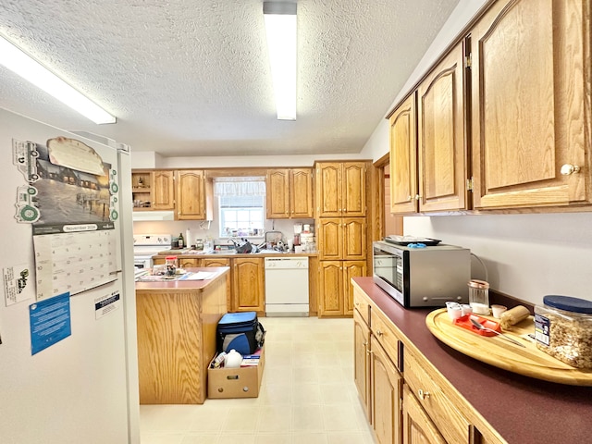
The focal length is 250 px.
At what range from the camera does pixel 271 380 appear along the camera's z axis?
7.16 ft

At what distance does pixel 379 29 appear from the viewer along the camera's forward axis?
5.20ft

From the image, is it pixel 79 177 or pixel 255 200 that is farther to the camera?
pixel 255 200

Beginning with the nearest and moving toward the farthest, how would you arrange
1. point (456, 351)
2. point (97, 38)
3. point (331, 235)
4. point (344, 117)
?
point (456, 351) < point (97, 38) < point (344, 117) < point (331, 235)

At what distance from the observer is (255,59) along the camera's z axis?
1.84 metres

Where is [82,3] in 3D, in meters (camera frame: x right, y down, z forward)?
(-1.17, -1.20, 1.35)

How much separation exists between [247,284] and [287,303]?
66 cm

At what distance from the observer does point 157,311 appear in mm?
1893

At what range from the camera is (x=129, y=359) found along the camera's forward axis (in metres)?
1.20

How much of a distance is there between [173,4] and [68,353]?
69.3 inches

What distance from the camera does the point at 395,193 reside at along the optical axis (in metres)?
1.90

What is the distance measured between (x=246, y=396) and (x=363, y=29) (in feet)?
9.18

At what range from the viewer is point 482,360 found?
758 millimetres

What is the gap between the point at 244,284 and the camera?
3.68 meters

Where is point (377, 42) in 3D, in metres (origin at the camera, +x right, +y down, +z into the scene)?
(0.57, -1.24, 1.70)

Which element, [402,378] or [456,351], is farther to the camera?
[402,378]

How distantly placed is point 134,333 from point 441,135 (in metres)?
1.85

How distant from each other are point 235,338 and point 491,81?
2384 mm

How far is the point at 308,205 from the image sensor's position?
3.96 meters

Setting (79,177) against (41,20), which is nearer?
(79,177)

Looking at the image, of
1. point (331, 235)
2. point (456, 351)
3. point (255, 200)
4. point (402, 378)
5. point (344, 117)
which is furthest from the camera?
point (255, 200)

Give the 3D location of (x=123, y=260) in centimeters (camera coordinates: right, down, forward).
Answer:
(-81, 18, 115)

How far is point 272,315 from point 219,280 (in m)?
1.54
